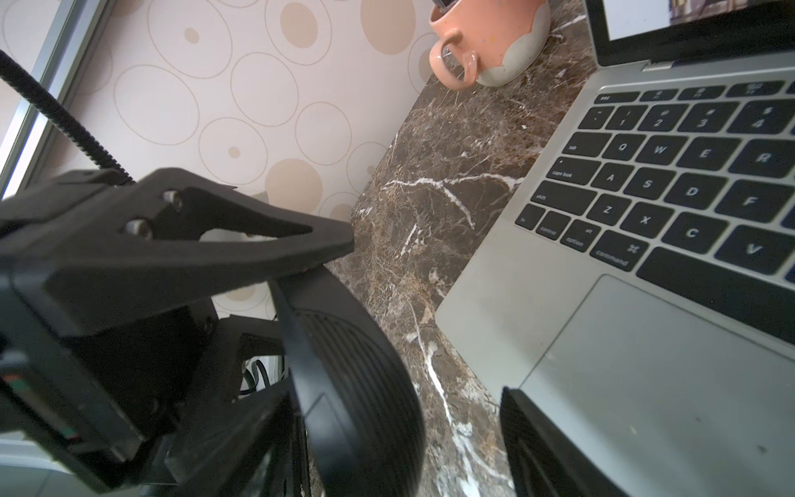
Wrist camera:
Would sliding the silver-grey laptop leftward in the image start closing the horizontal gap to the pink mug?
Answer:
yes
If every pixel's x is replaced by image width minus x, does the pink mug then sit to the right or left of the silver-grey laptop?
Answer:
right
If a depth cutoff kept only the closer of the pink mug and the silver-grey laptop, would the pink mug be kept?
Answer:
no
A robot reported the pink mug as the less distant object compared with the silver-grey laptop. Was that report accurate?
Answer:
no
